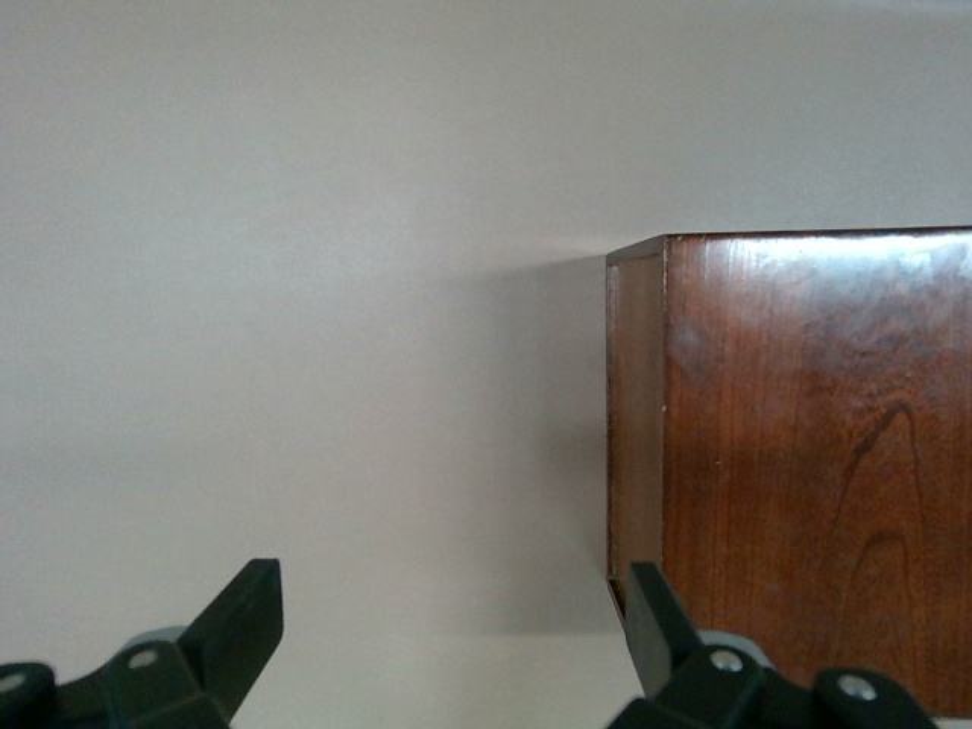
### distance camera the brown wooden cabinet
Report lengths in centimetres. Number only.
39.0

